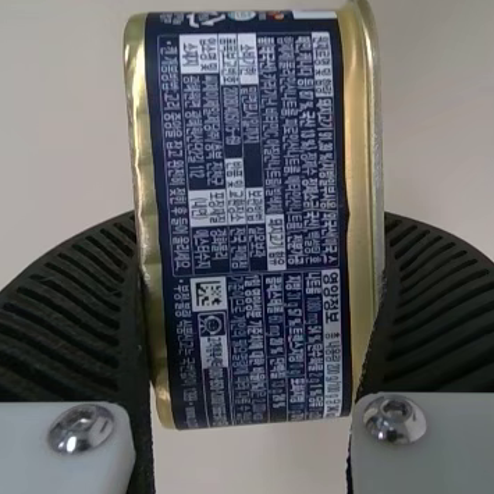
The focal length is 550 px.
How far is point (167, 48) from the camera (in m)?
0.095
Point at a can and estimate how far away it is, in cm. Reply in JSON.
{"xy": [255, 118], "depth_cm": 9.8}
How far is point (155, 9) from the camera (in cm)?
25.8
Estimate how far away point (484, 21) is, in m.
0.324
